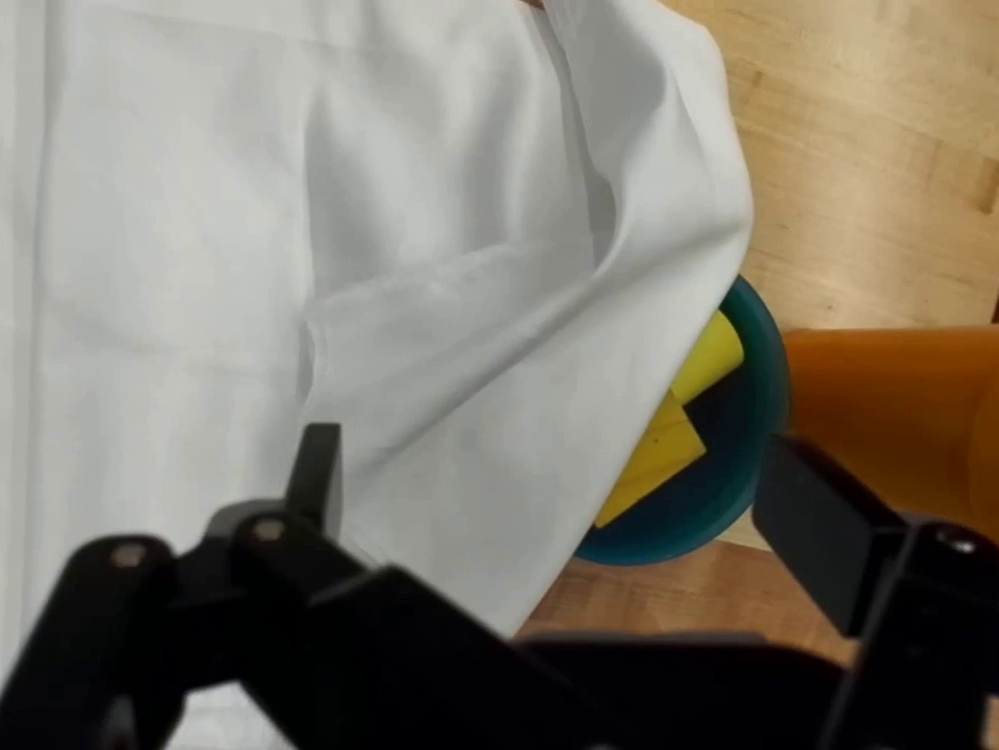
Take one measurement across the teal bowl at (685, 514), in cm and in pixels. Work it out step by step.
True size ≈ 10.0 cm
Opposite edges: (641, 564), (778, 331)
Apparent size = sqrt((778 - 641)^2 + (564 - 331)^2) = 270 px
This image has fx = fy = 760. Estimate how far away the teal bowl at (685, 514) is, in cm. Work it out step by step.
Distance = focal length * true size / apparent size = 760 * 10.0 / 270 = 28.1 cm
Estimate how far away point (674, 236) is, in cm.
24.6
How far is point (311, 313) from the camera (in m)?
0.302
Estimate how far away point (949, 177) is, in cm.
36.3
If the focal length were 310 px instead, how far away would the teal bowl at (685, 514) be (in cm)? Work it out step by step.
Distance = focal length * true size / apparent size = 310 * 10.0 / 270 = 11.5 cm
